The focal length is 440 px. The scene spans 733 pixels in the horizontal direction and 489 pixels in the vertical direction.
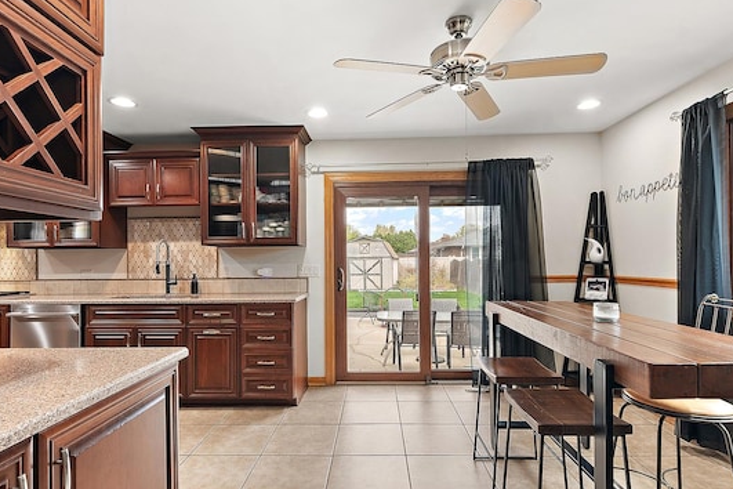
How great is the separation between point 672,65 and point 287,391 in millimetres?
3643

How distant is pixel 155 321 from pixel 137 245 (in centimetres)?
106

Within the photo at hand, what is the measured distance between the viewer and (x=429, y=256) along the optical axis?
4.48 meters

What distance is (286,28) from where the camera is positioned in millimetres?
2387

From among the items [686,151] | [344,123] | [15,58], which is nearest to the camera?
[15,58]

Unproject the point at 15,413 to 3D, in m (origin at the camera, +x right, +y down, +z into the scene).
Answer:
(-0.73, 0.35, 0.92)

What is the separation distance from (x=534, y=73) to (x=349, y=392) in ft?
10.2

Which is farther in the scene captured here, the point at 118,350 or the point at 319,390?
the point at 319,390

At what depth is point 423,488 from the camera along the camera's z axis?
2.40m

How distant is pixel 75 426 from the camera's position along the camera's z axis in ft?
3.40

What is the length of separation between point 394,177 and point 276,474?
2868 mm

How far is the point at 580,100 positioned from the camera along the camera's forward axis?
3.49 metres

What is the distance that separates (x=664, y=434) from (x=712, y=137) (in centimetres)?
206

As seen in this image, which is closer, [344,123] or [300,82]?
[300,82]

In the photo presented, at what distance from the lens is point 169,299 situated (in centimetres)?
372

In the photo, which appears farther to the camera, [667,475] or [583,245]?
[583,245]

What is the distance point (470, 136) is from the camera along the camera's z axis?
4415 mm

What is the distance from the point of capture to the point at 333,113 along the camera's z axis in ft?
12.2

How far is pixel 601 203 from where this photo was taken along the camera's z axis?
13.9ft

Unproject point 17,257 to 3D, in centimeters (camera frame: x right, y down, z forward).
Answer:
(-345, 13, 437)

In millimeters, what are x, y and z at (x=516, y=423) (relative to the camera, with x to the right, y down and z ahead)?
(998, 1188, 2918)

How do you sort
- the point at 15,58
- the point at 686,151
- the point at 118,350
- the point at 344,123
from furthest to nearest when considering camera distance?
1. the point at 344,123
2. the point at 686,151
3. the point at 118,350
4. the point at 15,58

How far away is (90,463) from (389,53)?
96.7 inches
